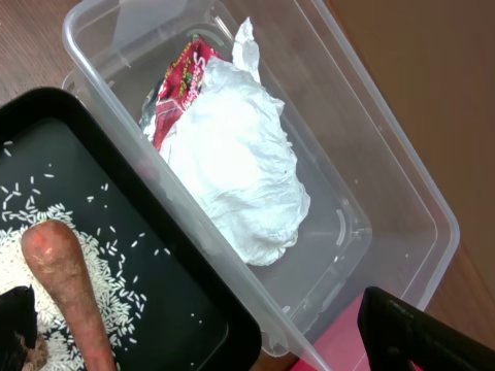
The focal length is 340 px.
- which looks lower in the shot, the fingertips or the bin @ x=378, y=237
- The fingertips.
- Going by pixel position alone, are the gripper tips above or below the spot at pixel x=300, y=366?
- Above.
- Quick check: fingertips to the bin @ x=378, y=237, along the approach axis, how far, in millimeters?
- 231 mm.
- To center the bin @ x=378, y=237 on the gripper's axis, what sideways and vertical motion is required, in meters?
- 0.196 m to the right and 0.137 m down.
